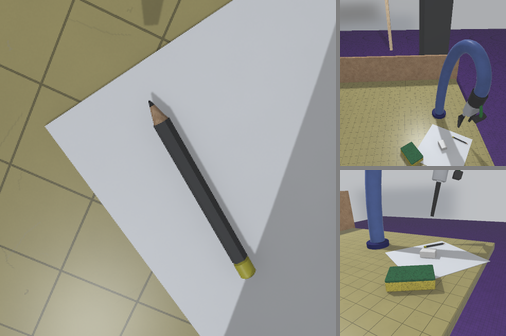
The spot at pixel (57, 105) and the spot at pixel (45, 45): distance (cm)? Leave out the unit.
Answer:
2.5
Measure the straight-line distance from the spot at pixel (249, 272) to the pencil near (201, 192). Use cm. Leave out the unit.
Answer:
4.4
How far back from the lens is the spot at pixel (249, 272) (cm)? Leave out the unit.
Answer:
24.6
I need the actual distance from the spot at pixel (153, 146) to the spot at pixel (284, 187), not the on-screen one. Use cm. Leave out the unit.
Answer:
6.1
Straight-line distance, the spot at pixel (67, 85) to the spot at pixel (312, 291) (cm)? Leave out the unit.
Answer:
14.6
